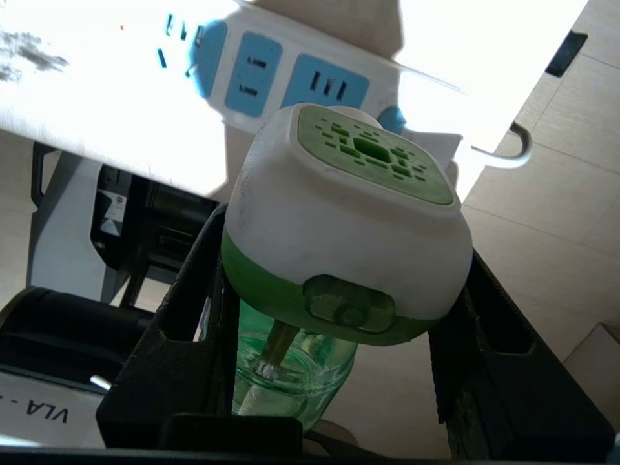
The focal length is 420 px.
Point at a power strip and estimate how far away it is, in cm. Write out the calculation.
Position in the image: (258, 63)
Edges: (154, 31), (451, 147)
Apparent size = sqrt((451 - 154)^2 + (147 - 31)^2) = 319 px
True size ≈ 16.5 cm
Distance = focal length * true size / apparent size = 420 * 16.5 / 319 = 21.7 cm
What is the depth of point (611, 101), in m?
0.962
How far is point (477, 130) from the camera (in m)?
0.225
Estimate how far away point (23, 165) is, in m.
1.096
